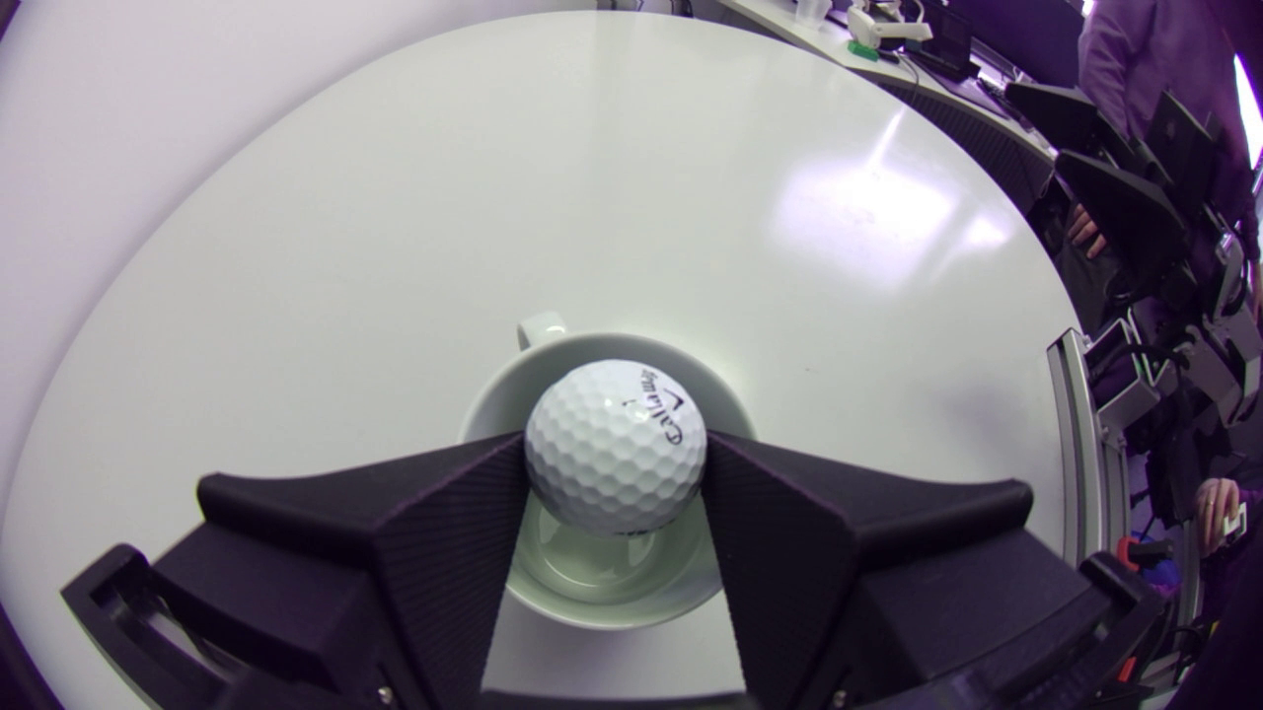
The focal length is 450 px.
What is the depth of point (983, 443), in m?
0.223
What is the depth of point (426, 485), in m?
0.070
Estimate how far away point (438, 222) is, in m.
0.294
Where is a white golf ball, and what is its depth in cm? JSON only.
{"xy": [616, 430], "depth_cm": 10.8}
